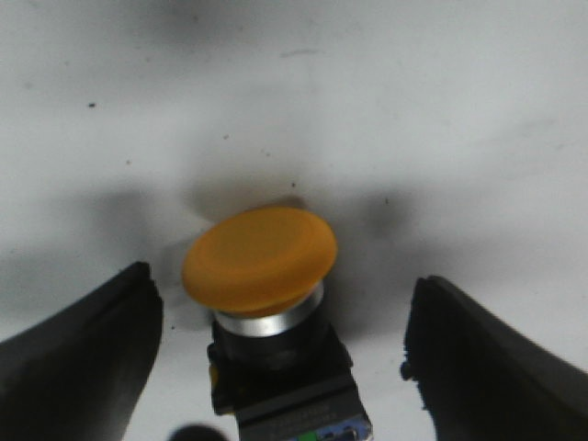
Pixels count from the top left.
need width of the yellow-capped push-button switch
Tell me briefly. Somewhere near 3.8 centimeters.
